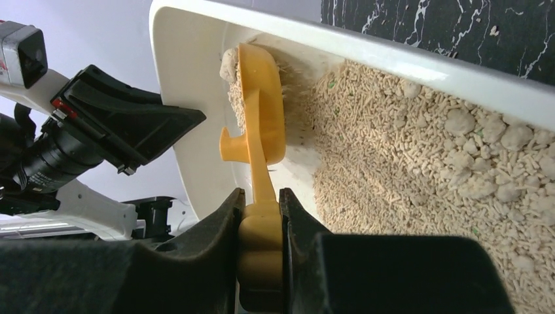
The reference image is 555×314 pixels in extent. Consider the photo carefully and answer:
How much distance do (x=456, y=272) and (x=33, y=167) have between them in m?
0.379

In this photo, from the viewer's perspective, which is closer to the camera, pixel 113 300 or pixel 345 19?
pixel 113 300

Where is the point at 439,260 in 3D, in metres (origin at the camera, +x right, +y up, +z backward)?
(0.018, -0.011, -0.032)

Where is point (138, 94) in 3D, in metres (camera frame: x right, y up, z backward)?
(-0.145, 0.068, -0.293)

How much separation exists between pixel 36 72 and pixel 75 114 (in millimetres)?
45

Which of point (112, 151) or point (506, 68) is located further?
point (112, 151)

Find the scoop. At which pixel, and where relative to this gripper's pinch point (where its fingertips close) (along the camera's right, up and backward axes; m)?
(262, 131), offset (-0.003, 0.037, -0.042)

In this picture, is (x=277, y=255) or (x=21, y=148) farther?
(x=21, y=148)

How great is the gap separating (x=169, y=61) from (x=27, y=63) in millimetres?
112

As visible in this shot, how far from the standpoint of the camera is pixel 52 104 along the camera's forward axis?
0.819 feet

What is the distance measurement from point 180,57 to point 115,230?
0.353 m

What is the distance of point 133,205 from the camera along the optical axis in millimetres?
526

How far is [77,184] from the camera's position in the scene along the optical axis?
0.398 metres

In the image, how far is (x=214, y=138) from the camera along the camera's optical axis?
33.0 centimetres

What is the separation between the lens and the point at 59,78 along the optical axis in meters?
0.270

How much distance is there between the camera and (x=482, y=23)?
0.654ft

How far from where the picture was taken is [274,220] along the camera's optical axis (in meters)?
0.106

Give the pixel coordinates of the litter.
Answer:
(419,157)

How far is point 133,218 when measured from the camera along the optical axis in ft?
1.685
